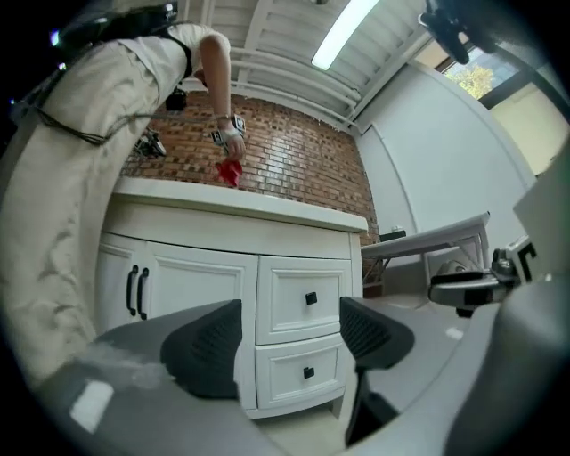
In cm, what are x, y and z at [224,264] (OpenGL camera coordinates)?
(-14.1, -8.1, -29.0)

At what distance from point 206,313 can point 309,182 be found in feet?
3.596

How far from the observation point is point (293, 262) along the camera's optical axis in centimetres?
33.9

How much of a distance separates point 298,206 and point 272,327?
12.22 inches

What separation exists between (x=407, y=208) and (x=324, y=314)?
115.7 cm

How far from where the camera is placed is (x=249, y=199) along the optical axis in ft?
1.023

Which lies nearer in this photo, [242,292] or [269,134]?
[242,292]

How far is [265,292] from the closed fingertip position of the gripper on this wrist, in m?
0.219

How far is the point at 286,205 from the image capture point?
33.9 centimetres

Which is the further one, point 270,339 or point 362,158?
point 362,158

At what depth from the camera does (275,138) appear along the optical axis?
1.082 meters

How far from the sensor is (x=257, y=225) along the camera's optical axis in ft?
1.111

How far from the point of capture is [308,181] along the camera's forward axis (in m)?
1.043

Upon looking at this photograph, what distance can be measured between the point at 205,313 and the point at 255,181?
3.071 ft

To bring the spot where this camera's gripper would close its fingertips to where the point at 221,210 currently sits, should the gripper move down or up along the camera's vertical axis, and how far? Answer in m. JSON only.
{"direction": "up", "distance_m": 0.099}

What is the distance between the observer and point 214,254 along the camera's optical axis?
0.945 ft

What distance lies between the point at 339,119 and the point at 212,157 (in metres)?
1.784

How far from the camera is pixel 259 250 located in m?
0.323

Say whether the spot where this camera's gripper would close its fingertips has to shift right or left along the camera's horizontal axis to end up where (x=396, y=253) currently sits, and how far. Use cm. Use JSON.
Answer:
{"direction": "right", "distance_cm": 59.8}

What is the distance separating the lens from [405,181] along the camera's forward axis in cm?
91.7

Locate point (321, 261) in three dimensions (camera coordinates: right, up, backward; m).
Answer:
(0.098, -0.090, -0.363)

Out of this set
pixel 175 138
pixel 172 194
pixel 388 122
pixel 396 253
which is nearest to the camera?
pixel 172 194

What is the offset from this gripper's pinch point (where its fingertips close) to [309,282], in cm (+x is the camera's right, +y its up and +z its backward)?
(5.4, -8.8, -22.7)

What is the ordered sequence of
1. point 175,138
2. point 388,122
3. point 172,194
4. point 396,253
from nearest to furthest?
1. point 172,194
2. point 396,253
3. point 175,138
4. point 388,122

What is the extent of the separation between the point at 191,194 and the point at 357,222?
1.570 feet

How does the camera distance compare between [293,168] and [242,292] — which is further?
[293,168]

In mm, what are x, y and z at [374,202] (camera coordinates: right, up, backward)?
(911, 274, -1228)
